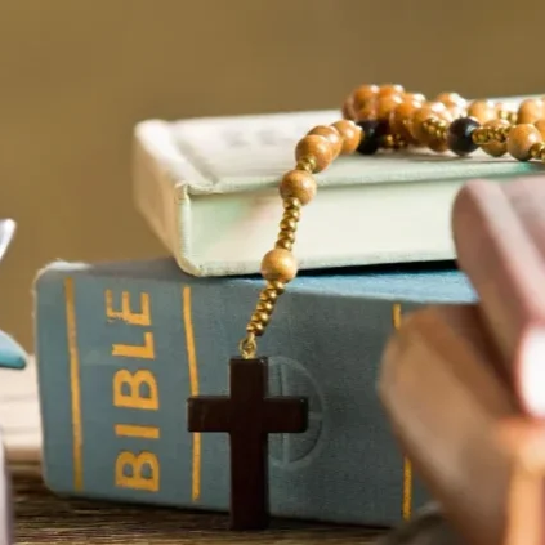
Prompt: The teal book at <190, 348> — depth? A rough figure will do. Spell it out.
Response: Seventy-five centimetres.

Prompt: Please report the distance between the lens and the spot at pixel <351, 486>. A rough figure will do. Spell it out.
Response: Seventy-four centimetres.

Prompt: What's the length of the vector from the teal book at <190, 348> to the wooden cross pendant at <248, 434>? A rough figure will do. Spell it out.
Response: Four centimetres.

Prompt: Is the wooden cross pendant less than 30 centimetres from the camera?
Response: No.

Prompt: From this vantage point, how far off is the spot at pixel <534, 473>? A rough figure will do. Spell it out.
Response: Fifty-five centimetres.

Prompt: Can you tell how far the spot at pixel <375, 449> is from the camera? A rough figure will do. Spell it out.
Response: Seventy-three centimetres.

